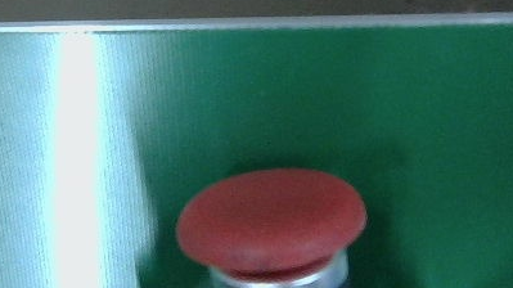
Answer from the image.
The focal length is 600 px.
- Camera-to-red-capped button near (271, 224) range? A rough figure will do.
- 122 mm
